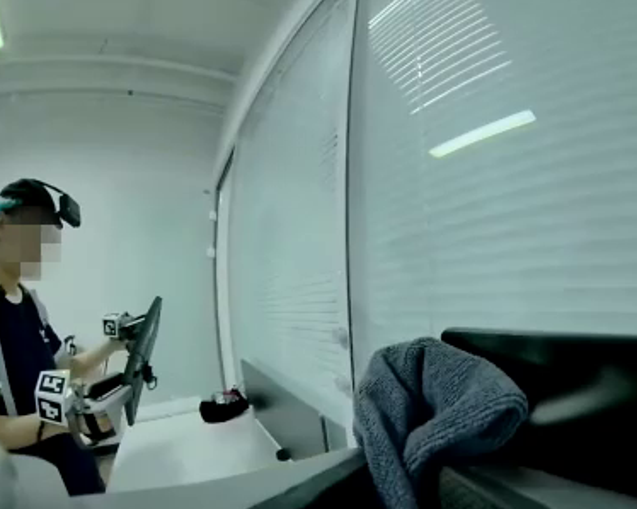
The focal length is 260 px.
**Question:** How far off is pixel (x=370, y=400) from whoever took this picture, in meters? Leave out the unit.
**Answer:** 0.089

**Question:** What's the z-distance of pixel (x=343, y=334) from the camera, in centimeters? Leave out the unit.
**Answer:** 47.5

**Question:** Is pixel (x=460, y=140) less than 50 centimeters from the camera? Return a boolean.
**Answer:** true

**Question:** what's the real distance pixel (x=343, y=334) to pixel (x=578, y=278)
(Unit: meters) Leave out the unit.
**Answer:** 0.395

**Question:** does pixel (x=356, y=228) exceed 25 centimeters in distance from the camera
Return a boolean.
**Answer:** true

